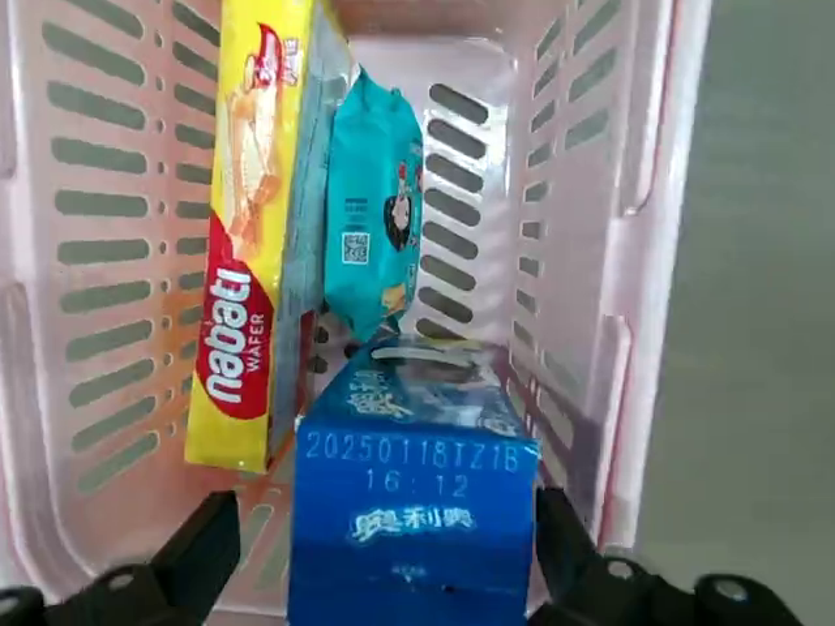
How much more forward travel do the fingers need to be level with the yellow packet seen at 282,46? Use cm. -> 4.1 cm.
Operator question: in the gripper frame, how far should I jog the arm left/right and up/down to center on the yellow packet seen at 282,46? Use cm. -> Left by 4.1 cm and up by 14.7 cm.
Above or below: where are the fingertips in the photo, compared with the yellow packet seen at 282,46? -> Below.
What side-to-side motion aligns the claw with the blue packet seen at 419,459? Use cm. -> Right by 0.9 cm.
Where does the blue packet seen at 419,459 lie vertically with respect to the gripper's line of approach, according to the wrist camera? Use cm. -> Up by 2.5 cm.
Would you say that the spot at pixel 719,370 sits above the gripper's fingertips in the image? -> Yes.
